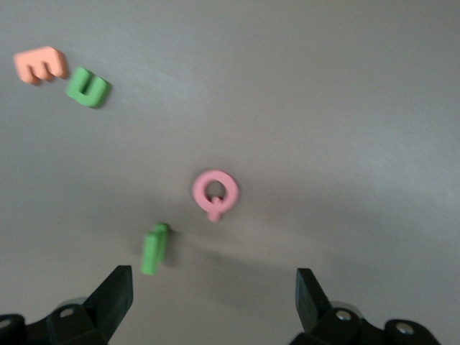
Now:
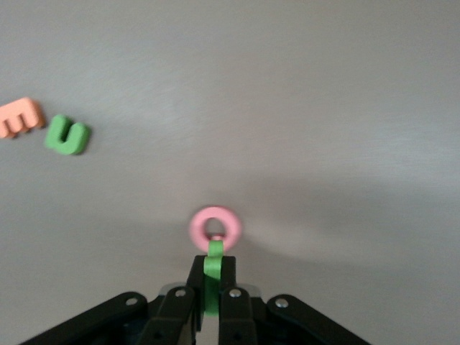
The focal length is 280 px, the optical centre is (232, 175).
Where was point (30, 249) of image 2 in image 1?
[41, 191]
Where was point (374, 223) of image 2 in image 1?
[357, 204]
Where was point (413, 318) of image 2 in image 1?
[378, 289]
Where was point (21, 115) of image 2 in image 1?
[45, 63]
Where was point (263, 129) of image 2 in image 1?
[270, 106]
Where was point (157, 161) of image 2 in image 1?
[169, 123]
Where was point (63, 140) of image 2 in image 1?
[84, 92]
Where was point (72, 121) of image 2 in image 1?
[93, 75]
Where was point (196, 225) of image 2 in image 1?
[199, 184]
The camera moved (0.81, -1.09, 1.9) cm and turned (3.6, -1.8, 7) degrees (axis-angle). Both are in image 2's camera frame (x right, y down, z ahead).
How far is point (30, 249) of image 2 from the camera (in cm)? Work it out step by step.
In image 1: (41, 191)
Lens distortion: small
With the camera's turn undone = (41, 191) rotated by (-3.6, 1.8, -7) degrees = (57, 231)
Parallax in x = 57 - 30 = 27 px
Pixels from centre = 57 - 232 = -175 px
Depth = (focal length * move right - pixels from centre * move ahead) / parallax = (280 * 0.81 - (-175) * 1.9) / 27 = (226.8 - (-332.5)) / 27 = 559.3 / 27 = 20.7 cm
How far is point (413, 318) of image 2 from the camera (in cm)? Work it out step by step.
In image 1: (378, 289)
Lens distortion: small
With the camera's turn undone = (378, 289) rotated by (-3.6, 1.8, -7) degrees = (408, 292)
Parallax in y = 292 - 318 = -26 px
Pixels from centre = 292 - 175 = 117 px
Depth = (focal length * move down - pixels from centre * move ahead) / parallax = (280 * (-1.09) - 117 * 1.9) / (-26) = (-305.2 - 222.3) / (-26) = -527.5 / (-26) = 20.3 cm
